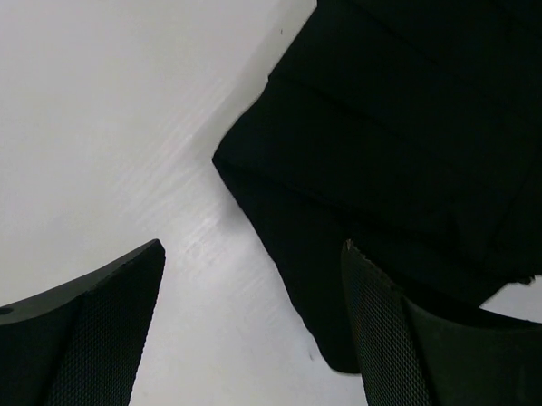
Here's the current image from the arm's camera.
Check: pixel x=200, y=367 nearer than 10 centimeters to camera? nope
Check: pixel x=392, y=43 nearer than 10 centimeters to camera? nope
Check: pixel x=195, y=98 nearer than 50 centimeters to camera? yep
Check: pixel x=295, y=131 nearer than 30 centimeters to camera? yep
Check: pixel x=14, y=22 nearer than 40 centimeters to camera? yep
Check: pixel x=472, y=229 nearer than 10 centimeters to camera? nope
